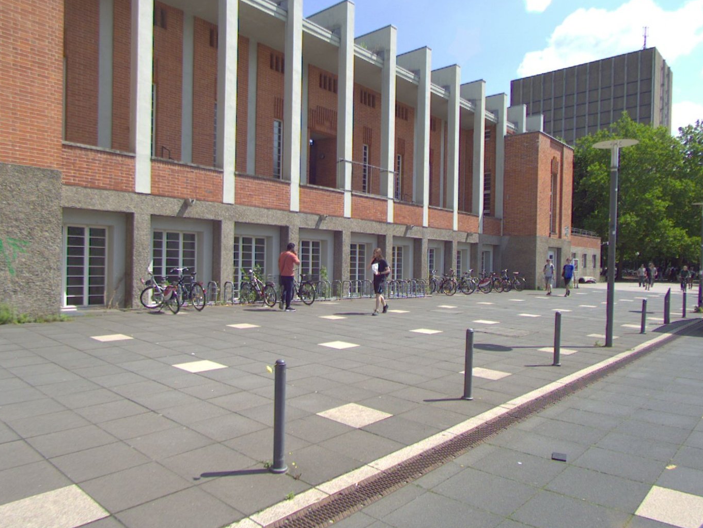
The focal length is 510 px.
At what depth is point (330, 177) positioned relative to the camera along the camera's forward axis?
81.1 ft

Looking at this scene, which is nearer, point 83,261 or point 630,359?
point 630,359

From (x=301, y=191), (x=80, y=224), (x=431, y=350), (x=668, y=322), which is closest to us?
(x=431, y=350)

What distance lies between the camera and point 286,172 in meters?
18.4

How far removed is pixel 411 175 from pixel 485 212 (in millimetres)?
6962

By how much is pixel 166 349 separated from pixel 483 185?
25.0 meters

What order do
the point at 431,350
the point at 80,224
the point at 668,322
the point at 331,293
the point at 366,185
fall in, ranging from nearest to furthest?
1. the point at 431,350
2. the point at 80,224
3. the point at 668,322
4. the point at 331,293
5. the point at 366,185

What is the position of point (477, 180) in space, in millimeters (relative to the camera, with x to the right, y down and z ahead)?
(7064, -4539, 29759)

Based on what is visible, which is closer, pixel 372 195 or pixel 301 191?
pixel 301 191

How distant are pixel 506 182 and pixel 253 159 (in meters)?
18.1

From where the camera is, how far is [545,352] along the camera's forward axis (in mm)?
9227

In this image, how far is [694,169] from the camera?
207 ft

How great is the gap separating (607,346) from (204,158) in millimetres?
14101

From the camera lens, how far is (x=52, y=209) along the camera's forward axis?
10.2 meters

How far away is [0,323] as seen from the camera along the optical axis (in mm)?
9423

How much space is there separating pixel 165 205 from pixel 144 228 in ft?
2.88

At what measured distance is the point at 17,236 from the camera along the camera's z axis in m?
9.73

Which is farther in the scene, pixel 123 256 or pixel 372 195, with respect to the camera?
pixel 372 195

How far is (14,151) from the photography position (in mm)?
9678

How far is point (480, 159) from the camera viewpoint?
1168 inches

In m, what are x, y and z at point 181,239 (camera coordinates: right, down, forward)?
(-5.94, -0.83, 17.52)

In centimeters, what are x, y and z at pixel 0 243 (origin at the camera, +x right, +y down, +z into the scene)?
(-685, -38, 949)

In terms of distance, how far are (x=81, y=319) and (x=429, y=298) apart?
13.0 meters
